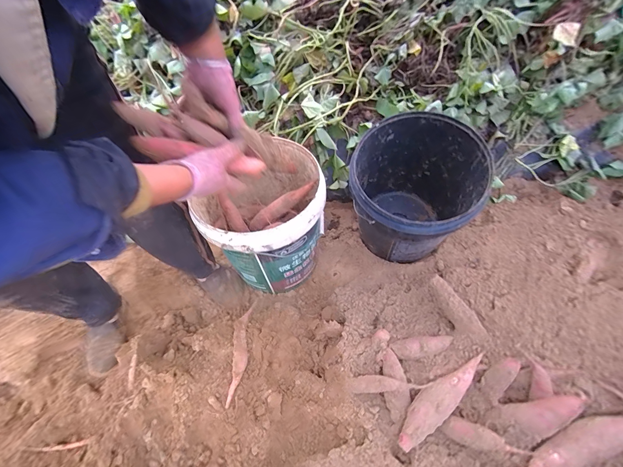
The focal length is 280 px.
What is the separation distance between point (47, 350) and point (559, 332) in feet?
4.145

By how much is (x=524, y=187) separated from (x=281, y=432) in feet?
3.426

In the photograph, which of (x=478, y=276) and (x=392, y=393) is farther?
(x=478, y=276)

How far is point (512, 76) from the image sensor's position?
0.848m

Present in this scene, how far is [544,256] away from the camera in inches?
31.60

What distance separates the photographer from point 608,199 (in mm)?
927

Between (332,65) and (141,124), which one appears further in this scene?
(332,65)

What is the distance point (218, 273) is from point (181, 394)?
319mm

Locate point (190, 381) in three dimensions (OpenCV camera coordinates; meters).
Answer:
(-0.280, 0.345, 0.658)

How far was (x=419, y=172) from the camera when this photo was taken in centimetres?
87.4

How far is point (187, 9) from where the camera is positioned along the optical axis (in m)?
0.361

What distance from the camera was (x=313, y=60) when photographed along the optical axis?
0.915 m

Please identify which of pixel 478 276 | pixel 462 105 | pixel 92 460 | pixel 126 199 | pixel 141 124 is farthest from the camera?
pixel 462 105

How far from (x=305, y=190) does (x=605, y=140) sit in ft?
3.211

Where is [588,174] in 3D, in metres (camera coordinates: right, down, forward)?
(0.892, -0.190, 0.910)

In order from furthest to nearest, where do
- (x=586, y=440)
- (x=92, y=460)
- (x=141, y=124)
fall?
(x=92, y=460) → (x=586, y=440) → (x=141, y=124)

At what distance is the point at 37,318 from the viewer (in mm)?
843

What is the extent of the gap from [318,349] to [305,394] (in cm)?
10.0

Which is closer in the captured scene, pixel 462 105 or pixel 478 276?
pixel 478 276

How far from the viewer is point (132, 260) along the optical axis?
0.928 m

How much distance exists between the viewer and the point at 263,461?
1.896 ft

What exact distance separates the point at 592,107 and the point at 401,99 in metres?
0.633

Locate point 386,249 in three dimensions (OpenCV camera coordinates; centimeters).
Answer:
(20.6, 4.5, 78.3)
